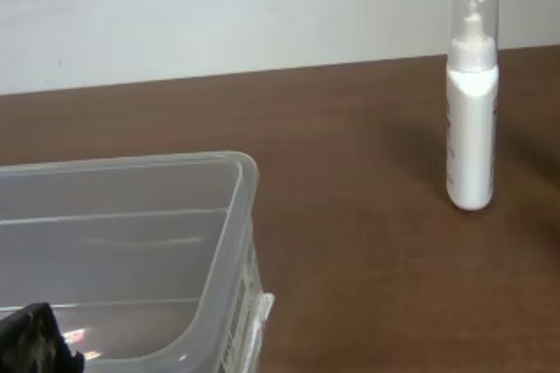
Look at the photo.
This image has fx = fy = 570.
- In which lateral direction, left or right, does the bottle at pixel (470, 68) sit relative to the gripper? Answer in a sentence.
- With respect to the fingers, the bottle at pixel (470, 68) is located on the right.
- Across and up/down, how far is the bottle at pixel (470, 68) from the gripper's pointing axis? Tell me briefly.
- It's 8.1 centimeters right and 3.8 centimeters down.
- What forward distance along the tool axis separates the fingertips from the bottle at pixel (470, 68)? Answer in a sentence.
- Depth-wise, along the approach, the bottle at pixel (470, 68) lies in front of the fingers by 25.2 centimeters.
